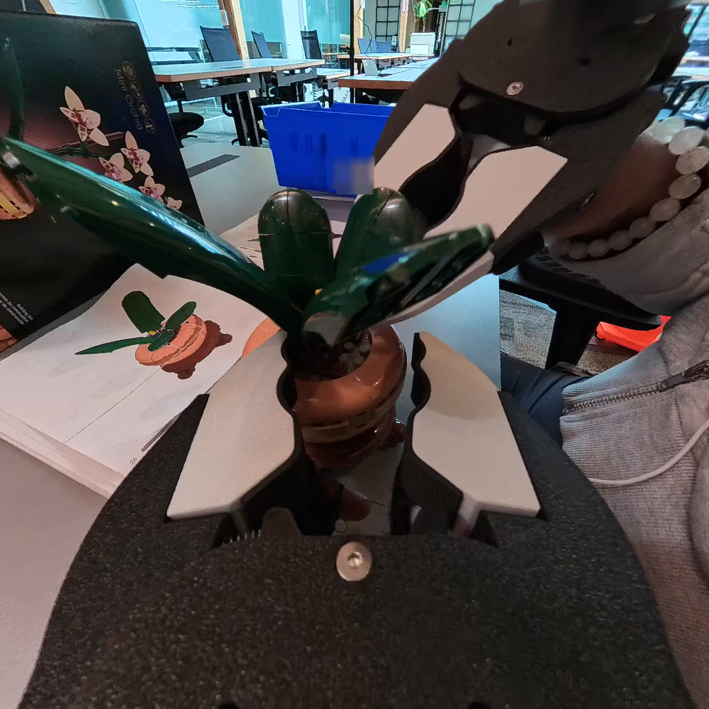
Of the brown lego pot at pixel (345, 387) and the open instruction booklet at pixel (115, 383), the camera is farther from the open instruction booklet.
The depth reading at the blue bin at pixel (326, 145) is 432 millimeters.
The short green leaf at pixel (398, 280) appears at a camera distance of 64 millimeters.
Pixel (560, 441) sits 242 millimeters from the camera.
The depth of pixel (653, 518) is 161 millimeters.
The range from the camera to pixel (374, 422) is 135 millimeters.
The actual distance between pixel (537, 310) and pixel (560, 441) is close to 1470 millimeters.
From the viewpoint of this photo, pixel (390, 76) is 1629 millimeters away.
